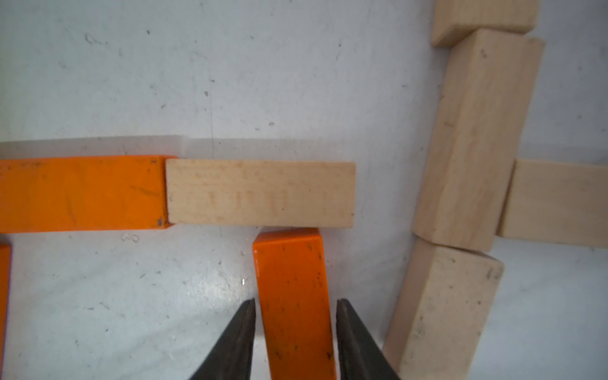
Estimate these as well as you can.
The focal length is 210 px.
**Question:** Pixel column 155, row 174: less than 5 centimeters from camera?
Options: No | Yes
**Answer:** No

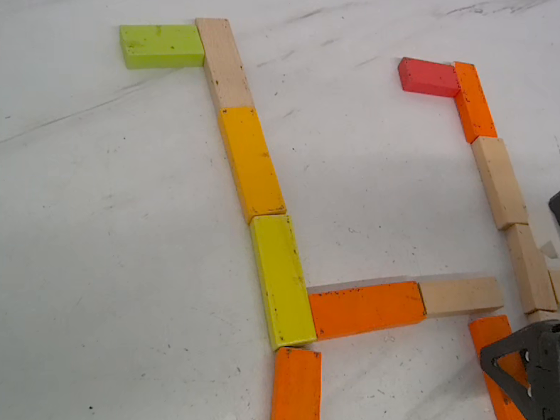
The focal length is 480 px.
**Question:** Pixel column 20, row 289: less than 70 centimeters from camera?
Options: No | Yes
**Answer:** Yes

